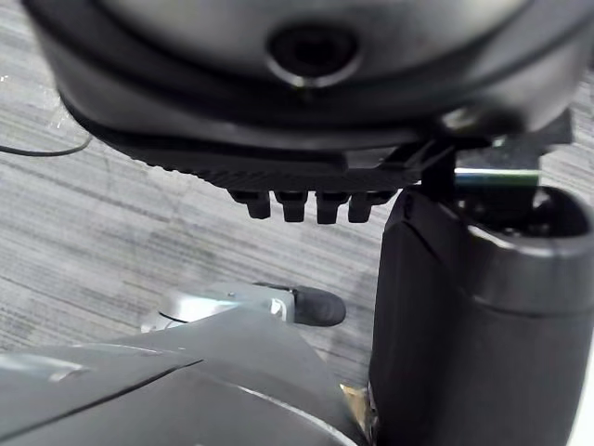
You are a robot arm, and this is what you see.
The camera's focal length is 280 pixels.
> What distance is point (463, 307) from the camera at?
It's roughly 4.5 cm from the lens.
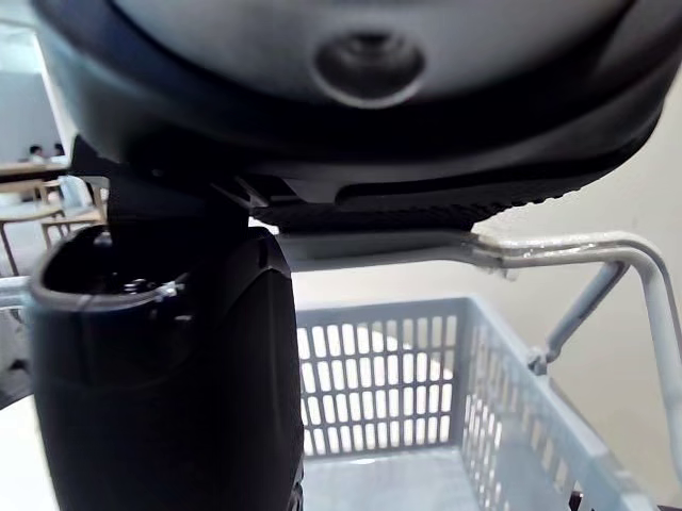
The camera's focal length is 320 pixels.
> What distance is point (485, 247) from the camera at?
It's roughly 10.7 cm from the lens.
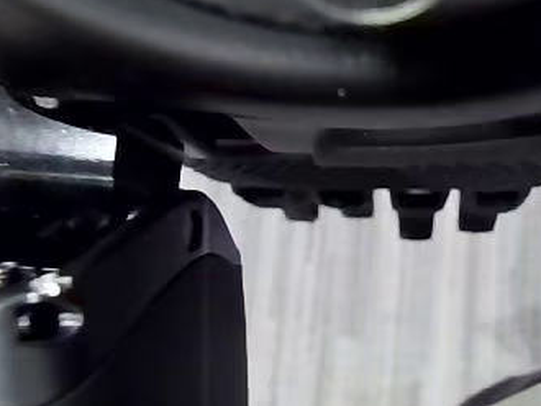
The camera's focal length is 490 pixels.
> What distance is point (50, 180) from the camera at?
It's roughly 6.0 cm from the lens.
